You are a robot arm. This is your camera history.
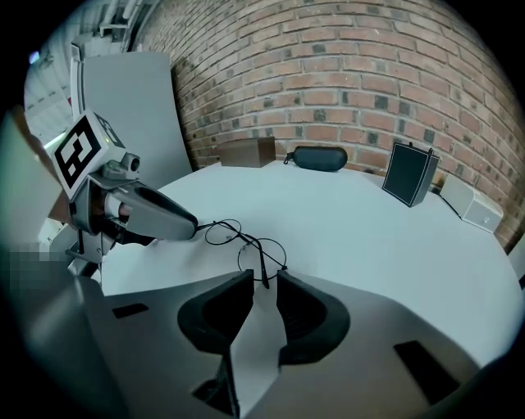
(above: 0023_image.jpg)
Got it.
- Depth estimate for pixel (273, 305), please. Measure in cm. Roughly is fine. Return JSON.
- {"result_cm": 10}
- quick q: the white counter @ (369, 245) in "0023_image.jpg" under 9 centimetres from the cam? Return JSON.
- {"result": false}
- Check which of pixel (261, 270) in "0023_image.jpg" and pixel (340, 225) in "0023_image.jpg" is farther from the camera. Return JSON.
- {"result": "pixel (340, 225) in \"0023_image.jpg\""}
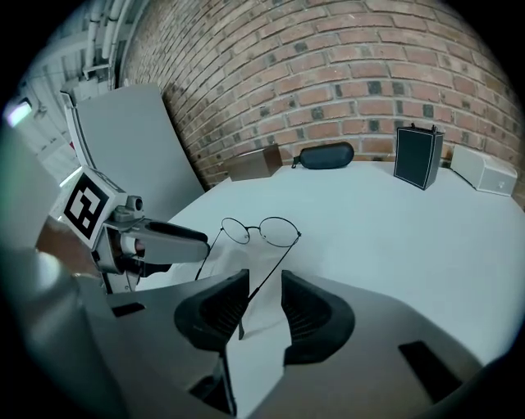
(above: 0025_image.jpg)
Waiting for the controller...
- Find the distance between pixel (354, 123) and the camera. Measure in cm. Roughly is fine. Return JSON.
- {"result_cm": 29}
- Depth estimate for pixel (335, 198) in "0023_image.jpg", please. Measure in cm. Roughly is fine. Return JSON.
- {"result_cm": 23}
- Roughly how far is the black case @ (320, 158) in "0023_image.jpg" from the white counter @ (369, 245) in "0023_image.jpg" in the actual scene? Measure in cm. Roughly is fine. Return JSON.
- {"result_cm": 27}
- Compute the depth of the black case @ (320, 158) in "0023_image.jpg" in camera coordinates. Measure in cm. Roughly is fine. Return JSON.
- {"result_cm": 32}
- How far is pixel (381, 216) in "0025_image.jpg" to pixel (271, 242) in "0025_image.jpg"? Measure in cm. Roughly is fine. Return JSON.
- {"result_cm": 18}
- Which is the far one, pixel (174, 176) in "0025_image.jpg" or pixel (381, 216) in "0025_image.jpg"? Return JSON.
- {"result": "pixel (174, 176) in \"0025_image.jpg\""}
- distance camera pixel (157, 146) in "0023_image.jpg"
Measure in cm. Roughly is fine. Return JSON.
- {"result_cm": 50}
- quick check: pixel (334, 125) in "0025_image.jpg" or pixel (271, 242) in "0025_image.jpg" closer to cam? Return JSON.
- {"result": "pixel (271, 242) in \"0025_image.jpg\""}
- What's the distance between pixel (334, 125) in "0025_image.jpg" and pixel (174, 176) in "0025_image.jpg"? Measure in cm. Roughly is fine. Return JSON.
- {"result_cm": 82}
